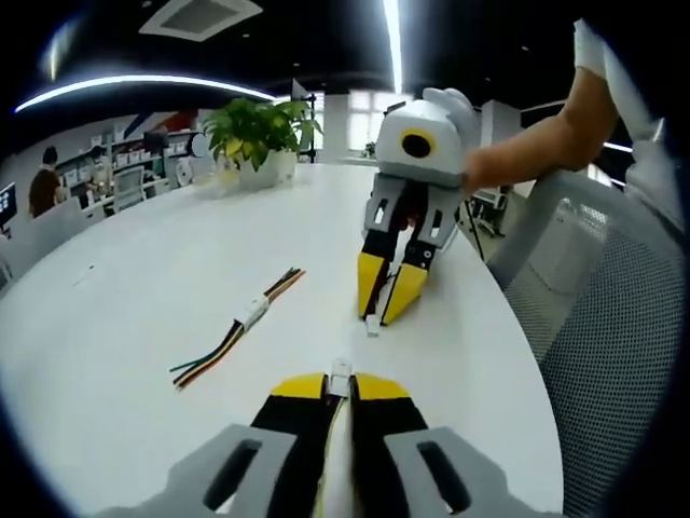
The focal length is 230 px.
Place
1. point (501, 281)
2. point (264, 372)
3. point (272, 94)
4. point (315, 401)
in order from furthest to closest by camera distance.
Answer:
point (272, 94) > point (501, 281) > point (264, 372) > point (315, 401)

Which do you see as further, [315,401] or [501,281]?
[501,281]

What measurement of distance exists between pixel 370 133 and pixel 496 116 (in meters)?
3.117

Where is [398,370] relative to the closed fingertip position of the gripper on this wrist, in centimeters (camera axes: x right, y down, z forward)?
(3.9, 1.3, 0.6)

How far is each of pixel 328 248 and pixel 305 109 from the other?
1.884ft

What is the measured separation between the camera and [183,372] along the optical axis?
0.111m

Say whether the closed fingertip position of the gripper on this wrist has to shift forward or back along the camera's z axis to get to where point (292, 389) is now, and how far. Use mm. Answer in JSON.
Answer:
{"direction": "back", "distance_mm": 38}

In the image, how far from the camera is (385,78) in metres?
3.688

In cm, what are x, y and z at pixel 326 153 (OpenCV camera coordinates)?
(-38.0, -294.0, 524.8)

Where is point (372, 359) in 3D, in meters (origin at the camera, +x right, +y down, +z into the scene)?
(0.020, 0.058, 0.138)

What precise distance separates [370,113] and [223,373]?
6011 mm

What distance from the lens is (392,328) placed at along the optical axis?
0.164m

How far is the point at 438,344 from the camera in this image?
0.148 metres

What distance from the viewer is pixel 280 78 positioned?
3.687 metres

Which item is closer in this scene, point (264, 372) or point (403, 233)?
point (264, 372)

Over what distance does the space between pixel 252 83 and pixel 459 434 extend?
6.138 metres

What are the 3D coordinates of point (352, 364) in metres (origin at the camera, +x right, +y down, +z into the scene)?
(0.007, 0.059, 0.134)

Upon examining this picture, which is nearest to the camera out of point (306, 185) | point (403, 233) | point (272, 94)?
point (403, 233)

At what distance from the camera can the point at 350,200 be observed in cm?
52.2

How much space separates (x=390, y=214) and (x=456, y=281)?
0.111 metres

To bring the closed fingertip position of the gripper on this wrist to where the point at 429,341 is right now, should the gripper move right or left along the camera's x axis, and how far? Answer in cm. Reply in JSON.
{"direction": "right", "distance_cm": 6.7}

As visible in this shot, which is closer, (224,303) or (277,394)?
(277,394)

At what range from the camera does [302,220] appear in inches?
14.77

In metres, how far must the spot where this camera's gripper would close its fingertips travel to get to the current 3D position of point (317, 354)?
0.021

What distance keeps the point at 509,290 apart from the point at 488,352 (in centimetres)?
13.4

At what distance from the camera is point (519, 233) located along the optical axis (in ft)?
0.738

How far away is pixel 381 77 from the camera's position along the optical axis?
365.1 centimetres
